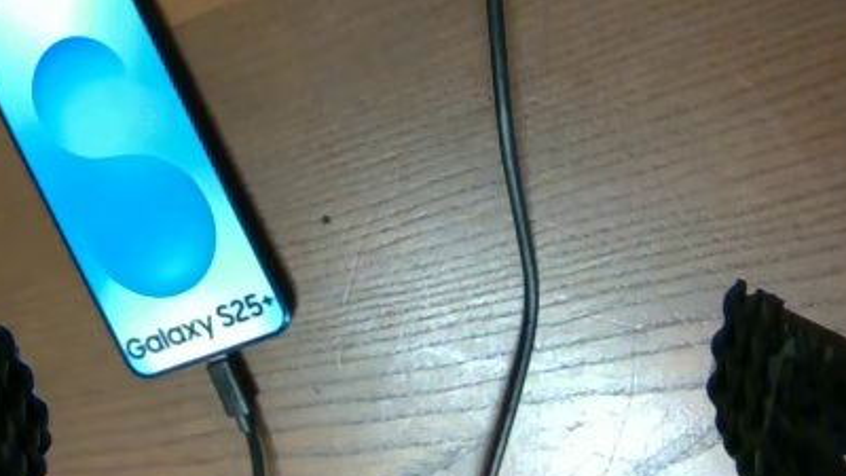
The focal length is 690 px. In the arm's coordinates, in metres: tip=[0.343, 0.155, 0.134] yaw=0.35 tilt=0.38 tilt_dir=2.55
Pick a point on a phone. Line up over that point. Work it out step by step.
Phone: pixel (66, 32)
Where the gripper would land: (451, 190)
Error right in the picture ≈ -0.138 m
Error up in the picture ≈ 0.053 m
Picture right, in the arm's axes = (cos(yaw), sin(yaw)) = (cos(0.35), sin(0.35)) = (0.939, 0.343)
Picture up, in the arm's axes = (-sin(yaw), cos(yaw)) = (-0.343, 0.939)
Move = error right * picture right + error up * picture up = -0.138 * (0.939, 0.343) + 0.053 * (-0.343, 0.939) = (-0.148, 0.002) m
New position = tip + move = (0.343, 0.155) + (-0.148, 0.002) = (0.195, 0.157) m
Distance to move = sqrt((-0.148)^2 + 0.002^2) = 0.148 m
Already lined up (within 0.02 m)? 0.148 >= 0.02, so no
